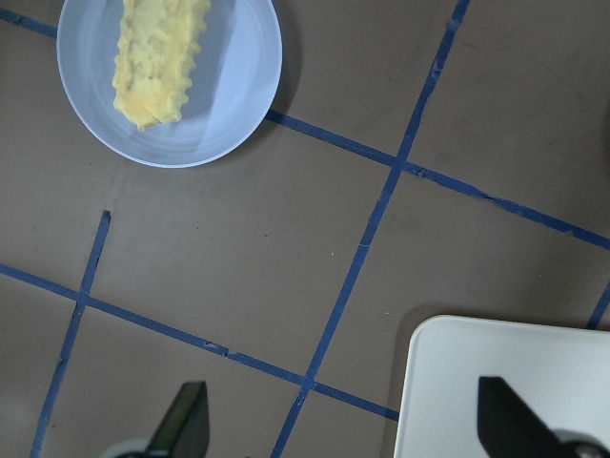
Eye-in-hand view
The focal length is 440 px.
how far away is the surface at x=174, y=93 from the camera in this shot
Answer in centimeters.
around 36.9 cm
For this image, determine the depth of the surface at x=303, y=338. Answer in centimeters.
around 44.6 cm
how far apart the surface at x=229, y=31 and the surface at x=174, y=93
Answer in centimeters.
around 8.2 cm
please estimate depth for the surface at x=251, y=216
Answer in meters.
around 0.430 m
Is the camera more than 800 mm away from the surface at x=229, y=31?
no
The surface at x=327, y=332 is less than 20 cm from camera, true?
no
